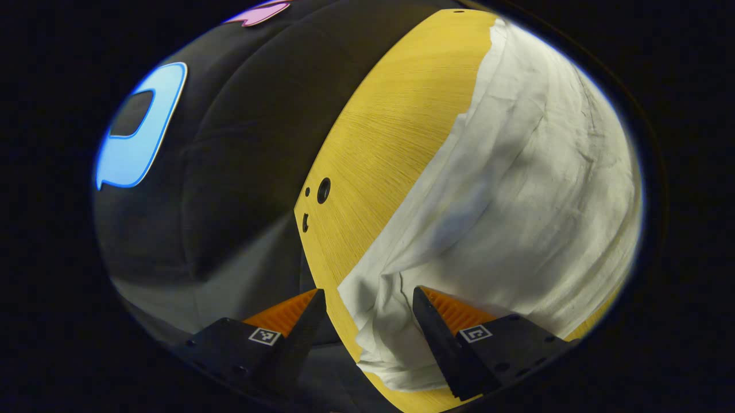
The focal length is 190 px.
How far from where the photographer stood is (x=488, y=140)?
12.0 cm

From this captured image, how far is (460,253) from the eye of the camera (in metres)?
0.130

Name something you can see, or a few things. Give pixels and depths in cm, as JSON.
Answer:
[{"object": "yellow table", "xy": [379, 149], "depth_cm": 26.1}]

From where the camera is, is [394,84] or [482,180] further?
[394,84]

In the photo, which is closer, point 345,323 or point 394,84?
point 345,323

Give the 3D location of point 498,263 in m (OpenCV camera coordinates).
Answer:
(0.095, 0.044, 0.103)

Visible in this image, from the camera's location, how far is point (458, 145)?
0.470 feet

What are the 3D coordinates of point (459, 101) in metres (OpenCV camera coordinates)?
(0.107, -0.142, 0.157)

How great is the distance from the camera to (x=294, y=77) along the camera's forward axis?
273 millimetres

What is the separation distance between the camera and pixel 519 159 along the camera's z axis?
0.100m

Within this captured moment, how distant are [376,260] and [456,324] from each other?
13.2 centimetres

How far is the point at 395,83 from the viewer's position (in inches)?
10.58

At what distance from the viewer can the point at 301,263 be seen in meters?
0.499

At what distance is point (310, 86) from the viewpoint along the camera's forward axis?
317 mm

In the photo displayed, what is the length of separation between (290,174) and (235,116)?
0.234 m

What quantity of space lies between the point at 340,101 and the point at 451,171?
0.406 meters

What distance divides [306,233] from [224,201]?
233 millimetres
